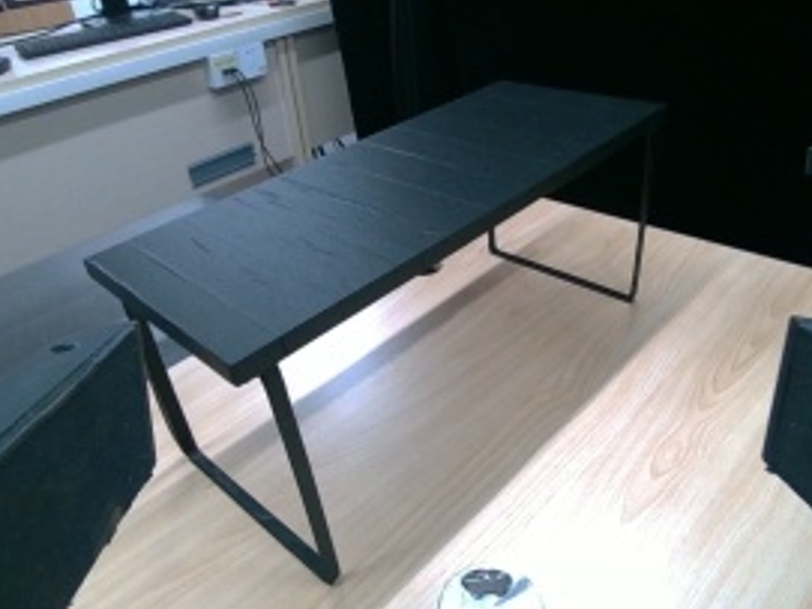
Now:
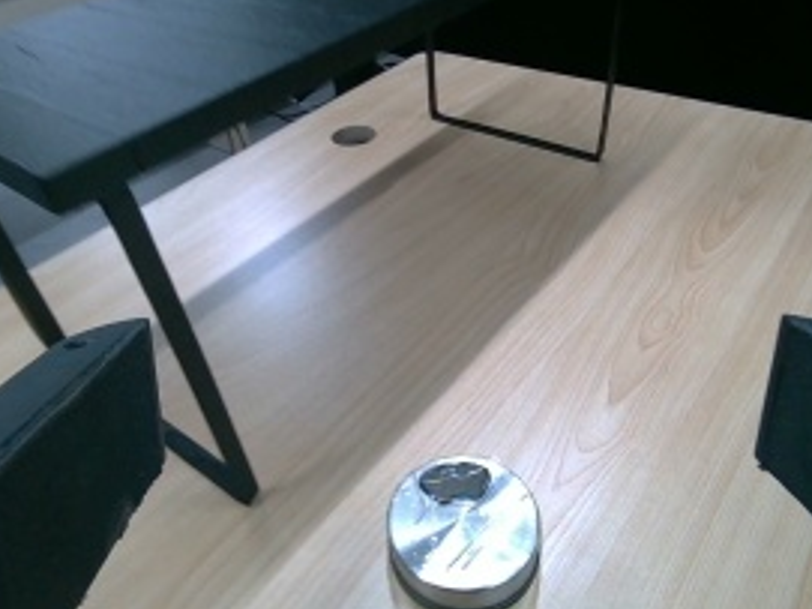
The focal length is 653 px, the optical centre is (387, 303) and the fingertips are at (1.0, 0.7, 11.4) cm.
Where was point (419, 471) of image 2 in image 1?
[462, 572]
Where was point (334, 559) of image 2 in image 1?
out of view
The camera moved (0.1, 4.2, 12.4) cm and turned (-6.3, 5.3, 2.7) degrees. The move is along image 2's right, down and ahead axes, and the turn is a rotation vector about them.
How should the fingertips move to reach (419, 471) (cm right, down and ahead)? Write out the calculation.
Match in image 1: (462, 572)
Lens distortion: small
Without the rotation = (462, 572) rotated by (6.3, -5.3, -2.7) degrees = (410, 488)
Shift in y = 488 - 471 = 17 px
Pixels from centre = 488 - 303 = 185 px
Depth = (focal length * move down - pixels from centre * move ahead) / shift = (653 * 4.2 - 185 * 12.4) / 17 = (2742.6 - 2294) / 17 = 448.6 / 17 = 26.4 cm
Right of the camera = (x - centre x) * depth / focal length = (419 - 387) * 26.4 / 653 = 1.3 cm
Down from the camera = (y - centre y) * depth / focal length = (471 - 303) * 26.4 / 653 = 6.8 cm
Offset = (right, down, depth) - fingertips = (1.3, 6.8, 26.4) - (1.0, 0.7, 11.4) = (0.3, 6.1, 15.0) cm
Between the fingers? no
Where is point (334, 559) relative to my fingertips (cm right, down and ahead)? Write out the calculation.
Match in image 1: out of view, so can't triangulate
Depth by eye ~ 33.6 cm
Right of the camera = (x - centre x) * depth / focal length = (334 - 387) * 33.6 / 653 = -2.7 cm
Down from the camera = (y - centre y) * depth / focal length = (559 - 303) * 33.6 / 653 = 13.2 cm
Offset = (right, down, depth) - fingertips = (-2.7, 13.2, 33.6) - (1.0, 0.7, 11.4) = (-3.7, 12.5, 22.2) cm
Between the fingers? no
